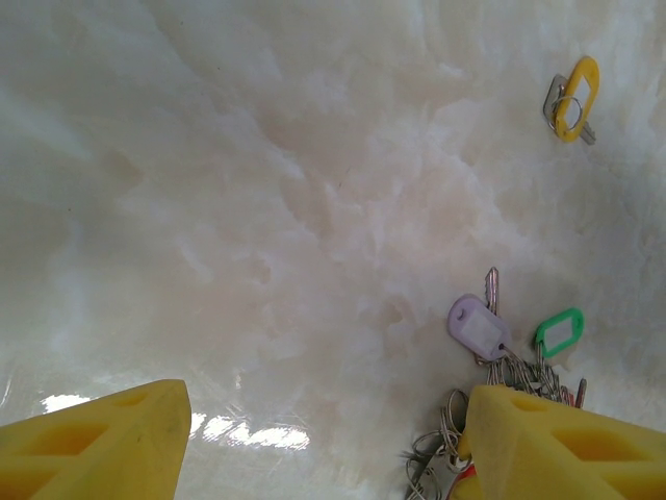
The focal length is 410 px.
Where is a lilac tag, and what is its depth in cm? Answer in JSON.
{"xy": [475, 327], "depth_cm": 21.2}
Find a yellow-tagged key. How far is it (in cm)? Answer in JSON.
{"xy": [584, 82], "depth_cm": 21.8}
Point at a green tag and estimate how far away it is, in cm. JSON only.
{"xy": [558, 332], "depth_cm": 25.0}
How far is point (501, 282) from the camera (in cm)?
21.8
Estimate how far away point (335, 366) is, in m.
0.172
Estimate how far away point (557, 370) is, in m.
0.265
